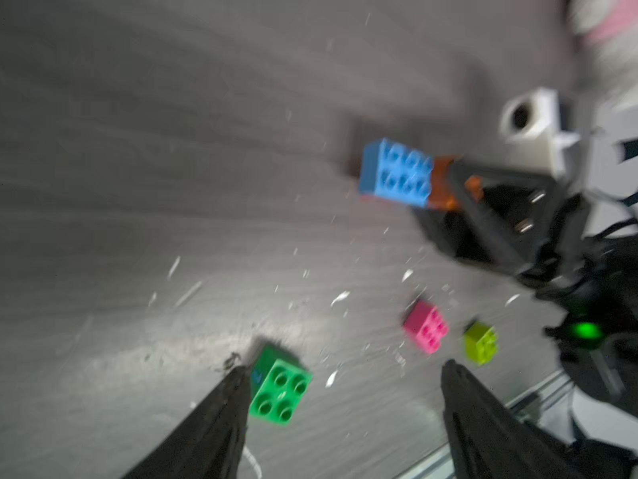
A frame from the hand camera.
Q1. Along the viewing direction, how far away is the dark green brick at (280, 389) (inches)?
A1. 6.5

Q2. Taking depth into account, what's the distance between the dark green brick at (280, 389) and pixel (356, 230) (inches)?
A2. 4.6

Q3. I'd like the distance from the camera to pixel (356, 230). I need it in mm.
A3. 213

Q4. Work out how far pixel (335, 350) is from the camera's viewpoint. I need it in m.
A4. 0.215

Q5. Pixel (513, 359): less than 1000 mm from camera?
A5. yes

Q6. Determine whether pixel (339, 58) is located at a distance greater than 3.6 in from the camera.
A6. yes

